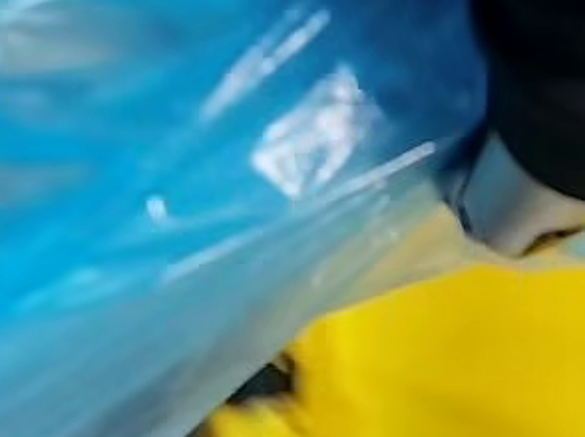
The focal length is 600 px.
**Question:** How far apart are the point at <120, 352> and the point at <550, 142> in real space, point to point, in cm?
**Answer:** ~9.0 centimetres

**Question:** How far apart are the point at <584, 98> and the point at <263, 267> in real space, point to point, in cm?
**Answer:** ~7.0 centimetres

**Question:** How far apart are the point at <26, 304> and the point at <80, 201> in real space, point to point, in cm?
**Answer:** ~2.1 centimetres

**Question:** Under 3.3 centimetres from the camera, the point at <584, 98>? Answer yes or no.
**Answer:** no

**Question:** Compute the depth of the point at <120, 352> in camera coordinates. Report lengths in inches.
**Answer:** ~4.9 inches

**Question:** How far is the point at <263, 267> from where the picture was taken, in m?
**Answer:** ~0.115 metres

